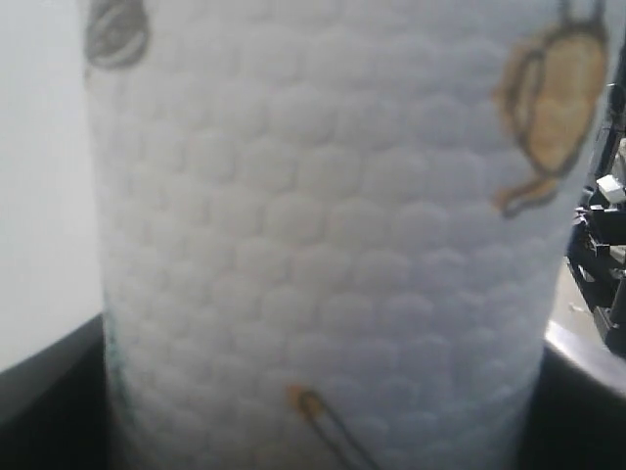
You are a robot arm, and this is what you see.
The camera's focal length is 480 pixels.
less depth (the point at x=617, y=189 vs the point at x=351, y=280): The point at x=351, y=280.
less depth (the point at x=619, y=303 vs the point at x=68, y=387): The point at x=68, y=387.
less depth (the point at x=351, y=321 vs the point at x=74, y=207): The point at x=351, y=321.
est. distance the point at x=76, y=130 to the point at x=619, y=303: 92.4 cm.
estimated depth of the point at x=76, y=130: 53.7 cm.
